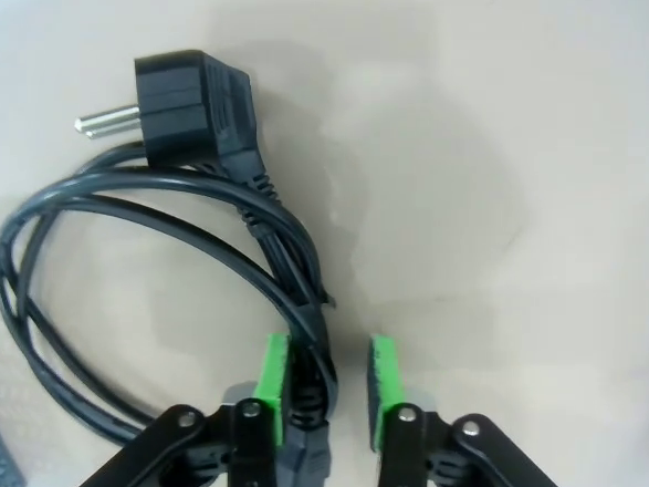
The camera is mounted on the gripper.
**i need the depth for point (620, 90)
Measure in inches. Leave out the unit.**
4.5

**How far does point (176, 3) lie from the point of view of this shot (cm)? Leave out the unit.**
11.9

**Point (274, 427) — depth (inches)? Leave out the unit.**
3.7

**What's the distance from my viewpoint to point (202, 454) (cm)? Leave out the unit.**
8.9

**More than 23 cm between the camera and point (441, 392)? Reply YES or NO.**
NO

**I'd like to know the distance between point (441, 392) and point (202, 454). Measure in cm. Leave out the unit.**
10.7

